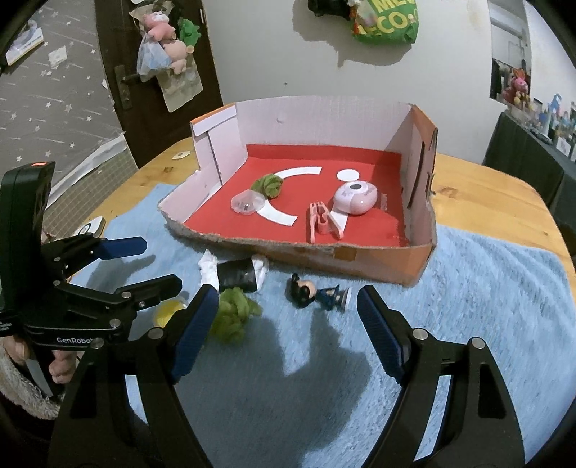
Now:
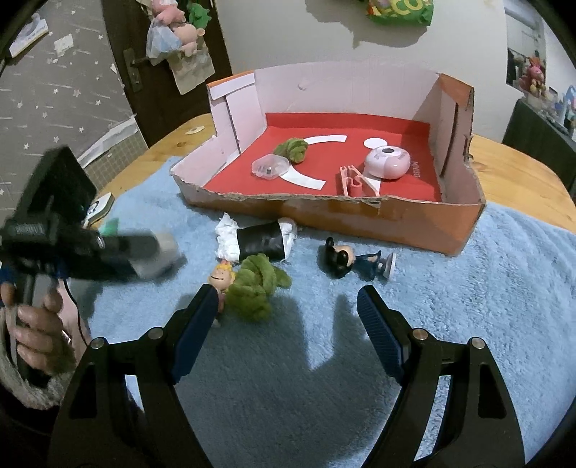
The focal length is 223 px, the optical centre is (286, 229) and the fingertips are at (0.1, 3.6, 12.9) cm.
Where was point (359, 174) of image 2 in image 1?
[326, 211]
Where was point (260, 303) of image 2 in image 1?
[236, 329]
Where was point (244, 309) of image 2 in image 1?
[222, 334]
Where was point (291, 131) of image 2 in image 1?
[270, 163]
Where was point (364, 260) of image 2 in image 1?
[323, 294]
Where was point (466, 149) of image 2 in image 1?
[428, 186]
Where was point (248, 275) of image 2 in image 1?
[225, 306]
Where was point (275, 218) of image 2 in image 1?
[250, 254]
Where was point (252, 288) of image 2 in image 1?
[228, 317]
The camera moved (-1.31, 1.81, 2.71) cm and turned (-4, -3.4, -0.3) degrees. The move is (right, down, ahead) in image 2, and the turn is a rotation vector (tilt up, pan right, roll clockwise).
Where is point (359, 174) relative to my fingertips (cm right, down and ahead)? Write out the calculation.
Same point in image 1: (326, 211)
Lens distortion: too large to triangulate
Depth ≈ 19.9 cm
Right of the camera ≈ 6.9 cm
Down from the camera ≈ -5.3 cm
From the fingertips = (right, down, depth) - fingertips = (6.9, -5.3, 19.9) - (0.1, 3.6, 12.9) = (6.8, -8.9, 7.0) cm
If I closed now, would that point be between the fingertips? no
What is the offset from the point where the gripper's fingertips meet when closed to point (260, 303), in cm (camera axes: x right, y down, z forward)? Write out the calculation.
Same point in image 1: (236, 329)
Lens distortion: too large to triangulate
Depth ≈ 13.0 cm
Right of the camera ≈ -1.6 cm
Down from the camera ≈ 4.5 cm
From the fingertips = (right, down, depth) - fingertips = (-1.6, 4.5, 13.0) - (0.1, 3.6, 12.9) = (-1.7, 0.9, 0.1) cm
If I closed now, would that point be between the fingertips? yes
